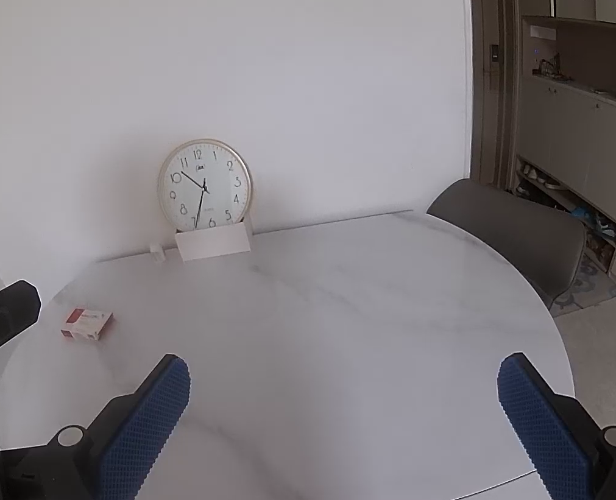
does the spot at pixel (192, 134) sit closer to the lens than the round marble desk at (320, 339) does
no
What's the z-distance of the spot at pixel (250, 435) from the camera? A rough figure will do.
The distance between the lens and the spot at pixel (250, 435) is 519 millimeters.
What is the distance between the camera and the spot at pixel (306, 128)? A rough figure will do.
The camera sees the spot at pixel (306, 128) at a depth of 906 millimeters.
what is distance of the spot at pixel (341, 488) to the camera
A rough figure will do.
Relative to the camera, the spot at pixel (341, 488) sits at a depth of 426 millimeters.
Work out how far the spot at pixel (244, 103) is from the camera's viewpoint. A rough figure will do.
The distance between the camera and the spot at pixel (244, 103) comes out to 858 millimeters.
